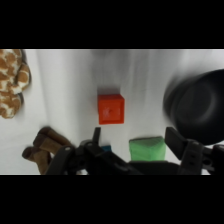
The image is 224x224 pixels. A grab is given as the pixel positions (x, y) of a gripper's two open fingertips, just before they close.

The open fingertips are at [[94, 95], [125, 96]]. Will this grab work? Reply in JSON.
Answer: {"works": true}

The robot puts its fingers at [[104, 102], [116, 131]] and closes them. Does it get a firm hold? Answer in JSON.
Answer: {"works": false, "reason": "finger_hits_object"}

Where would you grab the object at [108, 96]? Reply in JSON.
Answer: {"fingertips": [[94, 108], [126, 107]]}

